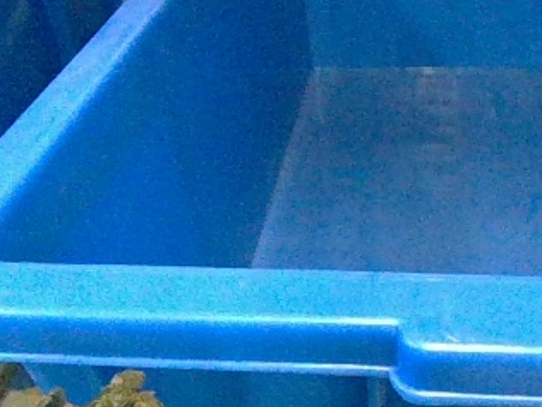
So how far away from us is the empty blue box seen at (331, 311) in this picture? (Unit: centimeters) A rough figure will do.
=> 13 cm
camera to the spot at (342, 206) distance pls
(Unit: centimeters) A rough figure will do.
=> 45 cm
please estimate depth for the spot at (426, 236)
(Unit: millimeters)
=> 417 mm
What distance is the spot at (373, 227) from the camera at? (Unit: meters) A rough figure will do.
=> 0.43 m
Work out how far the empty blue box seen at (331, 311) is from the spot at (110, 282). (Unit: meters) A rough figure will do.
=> 0.05 m
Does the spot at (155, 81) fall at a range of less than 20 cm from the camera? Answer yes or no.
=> no
